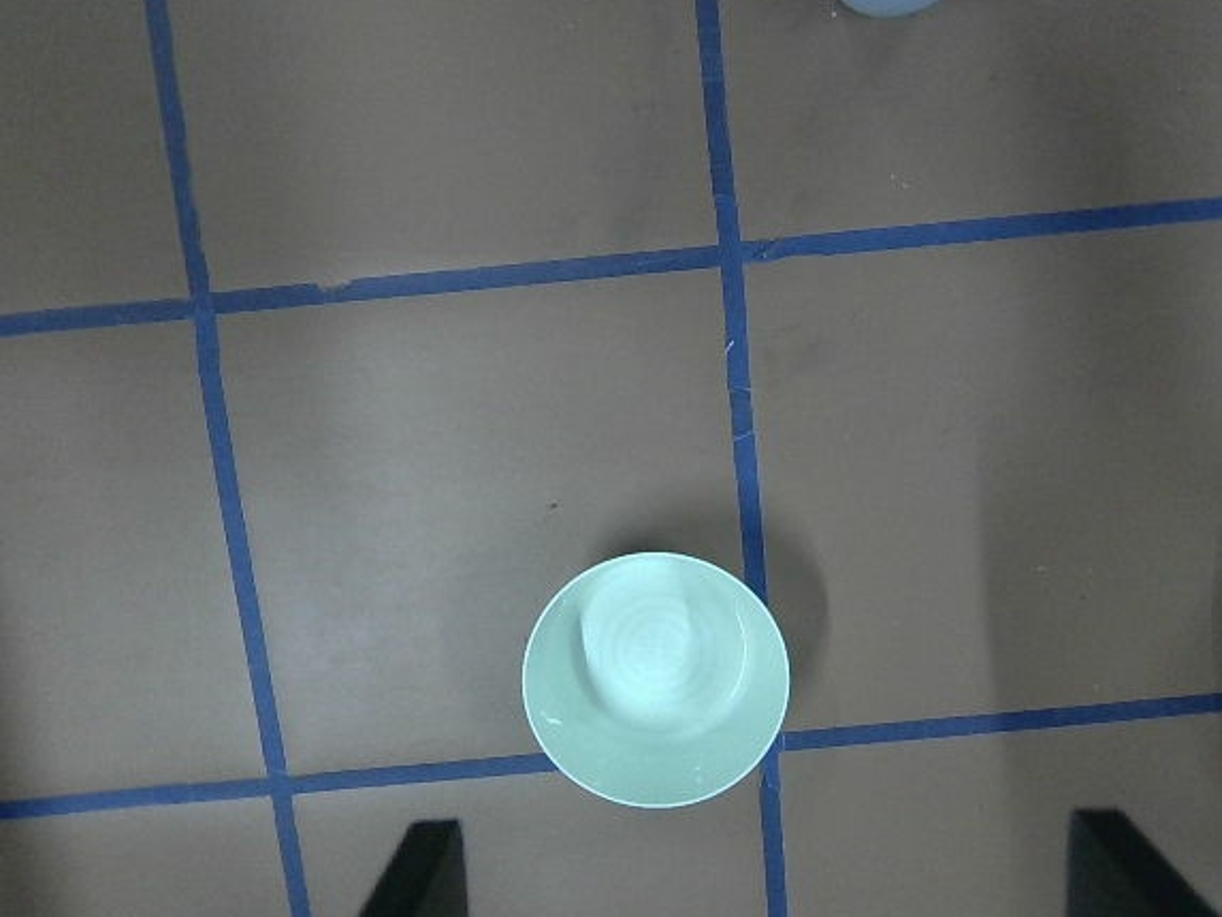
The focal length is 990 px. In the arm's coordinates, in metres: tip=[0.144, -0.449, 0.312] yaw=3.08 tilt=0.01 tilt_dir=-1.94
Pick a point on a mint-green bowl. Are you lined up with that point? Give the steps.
Mint-green bowl: at (655, 681)
Where the gripper would land: (712, 534)
Error right in the picture ≈ -0.029 m
Error up in the picture ≈ -0.072 m
Picture right, in the arm's axes = (cos(yaw), sin(yaw)) = (cos(3.08), sin(3.08)) = (-0.998, 0.062)
Picture up, in the arm's axes = (-sin(yaw), cos(yaw)) = (-0.062, -0.998)
Move = error right · picture right + error up · picture up = -0.029 · (-0.998, 0.062) + (-0.072) · (-0.062, -0.998) = (0.033, 0.070) m
Goal = tip + move = (0.144, -0.449) + (0.033, 0.070) = (0.177, -0.379) m
Length of the move = √(0.033² + 0.070²) = 0.077 m
Lined up (within 0.02 m)? 0.077 ≥ 0.02, so no
